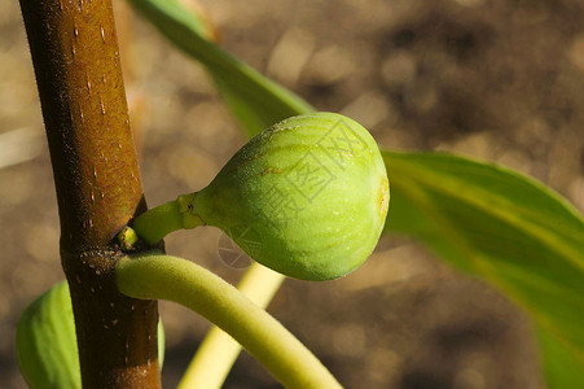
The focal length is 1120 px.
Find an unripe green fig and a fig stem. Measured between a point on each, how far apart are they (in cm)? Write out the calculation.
Unripe green fig: pixel (298, 199), depth ≈ 18.9 cm
Fig stem: pixel (162, 222), depth ≈ 20.4 cm
Offset across the image ≈ 2.5 cm
Depth offset = 20.4 − 18.9 = 1.5 cm
Straight-line distance = √(offset across the image² + depth offset²) = √(2.5² + 1.5²) = 2.9 cm
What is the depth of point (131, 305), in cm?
21.3
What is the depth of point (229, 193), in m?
0.195
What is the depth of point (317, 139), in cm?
19.4
